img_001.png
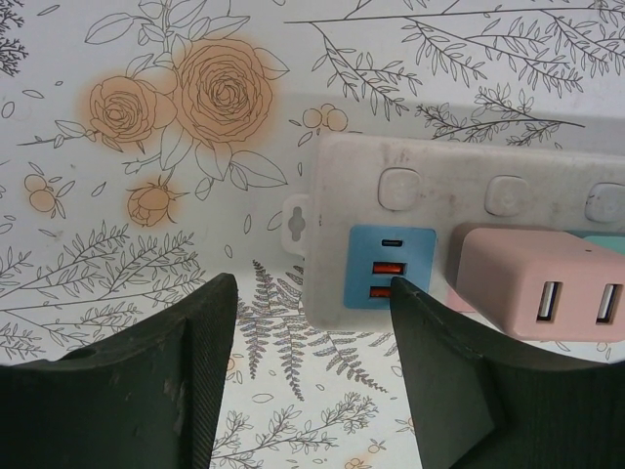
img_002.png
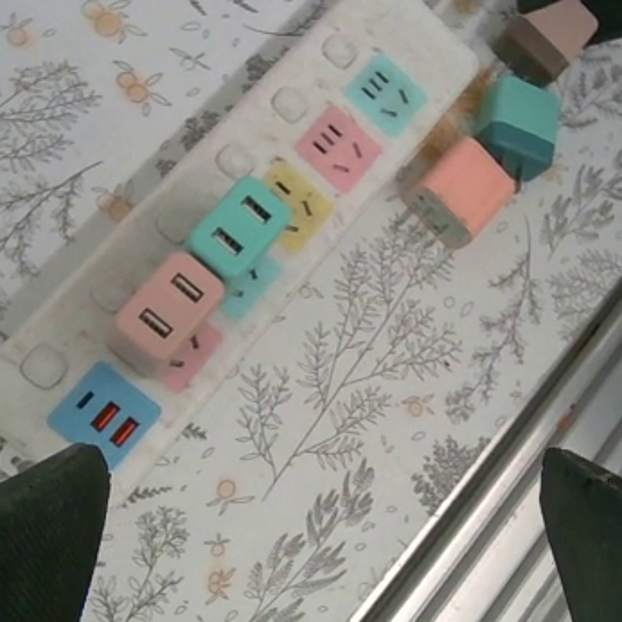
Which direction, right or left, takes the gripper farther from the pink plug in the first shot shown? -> left
